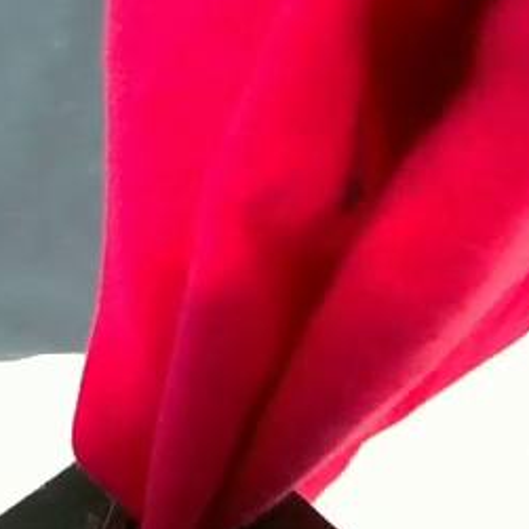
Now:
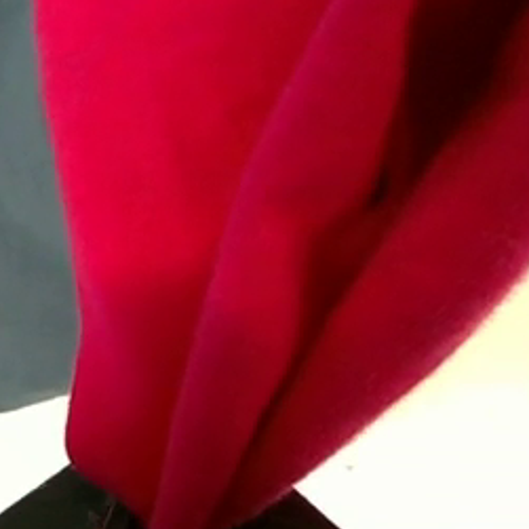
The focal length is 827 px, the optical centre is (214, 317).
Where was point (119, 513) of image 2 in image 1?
on the gripper
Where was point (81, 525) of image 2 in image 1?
on the gripper
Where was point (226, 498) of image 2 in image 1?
on the gripper
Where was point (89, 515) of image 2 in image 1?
on the gripper
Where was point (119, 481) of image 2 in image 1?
on the gripper
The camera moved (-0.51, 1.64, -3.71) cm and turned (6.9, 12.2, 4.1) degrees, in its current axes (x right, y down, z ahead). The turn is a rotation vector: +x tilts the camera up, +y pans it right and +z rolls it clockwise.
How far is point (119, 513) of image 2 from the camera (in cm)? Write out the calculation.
Match in image 1: it moves with the camera, so can't triangulate
Depth by eye ≈ 9.6 cm
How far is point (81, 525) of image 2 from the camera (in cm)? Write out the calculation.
Match in image 1: it moves with the camera, so can't triangulate
Depth by eye ≈ 8.8 cm
